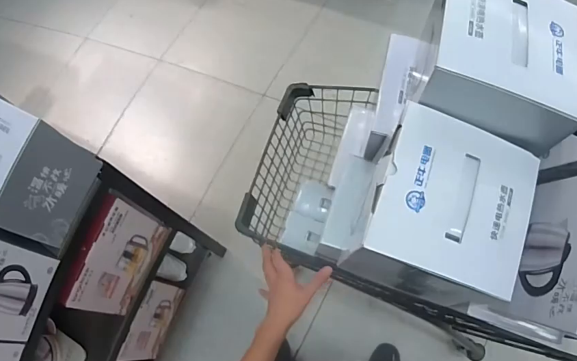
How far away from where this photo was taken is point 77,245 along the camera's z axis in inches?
31.20

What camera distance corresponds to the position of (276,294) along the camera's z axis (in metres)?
0.62

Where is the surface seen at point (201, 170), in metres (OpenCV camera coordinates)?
(-0.372, -0.048, 1.777)

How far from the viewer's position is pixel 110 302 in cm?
96.6

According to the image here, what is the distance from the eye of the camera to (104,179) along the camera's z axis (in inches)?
31.32

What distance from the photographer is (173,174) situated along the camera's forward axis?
5.835 ft

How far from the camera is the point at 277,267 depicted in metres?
0.66

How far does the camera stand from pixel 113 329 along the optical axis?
1.04 m

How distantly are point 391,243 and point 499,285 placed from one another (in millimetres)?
135

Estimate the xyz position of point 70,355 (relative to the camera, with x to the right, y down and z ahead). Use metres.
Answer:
(-0.640, 0.480, 1.016)

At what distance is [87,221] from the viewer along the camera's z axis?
0.80 meters

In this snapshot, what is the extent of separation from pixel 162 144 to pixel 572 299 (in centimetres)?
177.2

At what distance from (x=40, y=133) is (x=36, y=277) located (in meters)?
0.27

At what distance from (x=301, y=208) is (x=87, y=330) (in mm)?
690

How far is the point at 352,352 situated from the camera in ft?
4.39

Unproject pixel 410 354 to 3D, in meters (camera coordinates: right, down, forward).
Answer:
(0.436, 0.626, 1.383)
